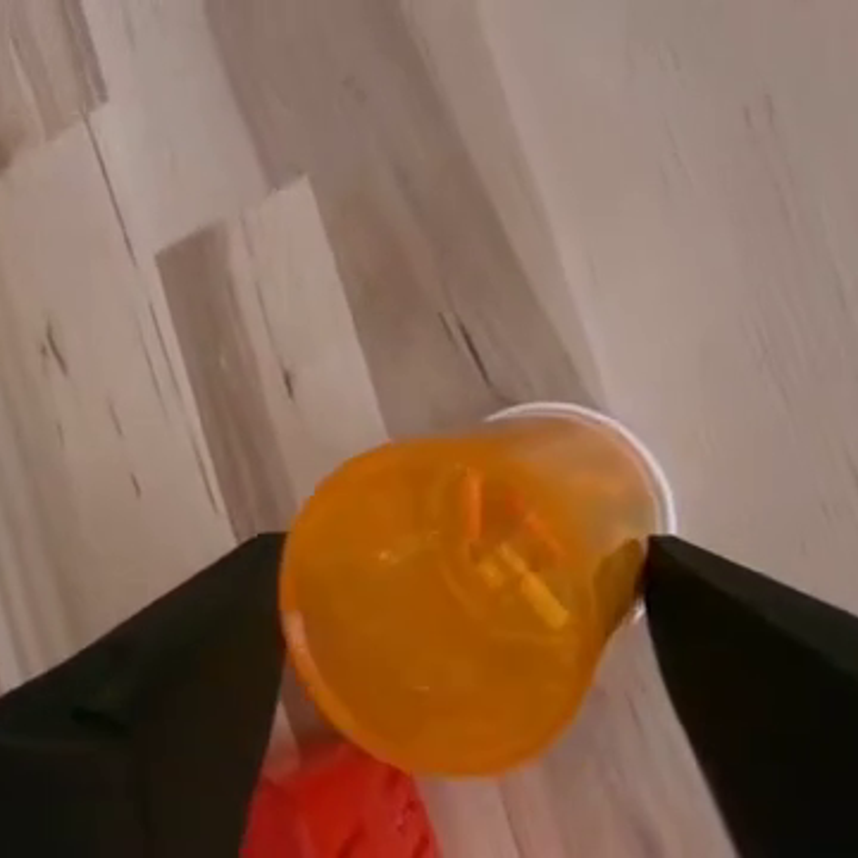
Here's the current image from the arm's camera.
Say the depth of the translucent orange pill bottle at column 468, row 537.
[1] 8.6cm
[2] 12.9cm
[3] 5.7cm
1
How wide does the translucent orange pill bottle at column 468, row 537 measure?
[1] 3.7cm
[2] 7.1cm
1
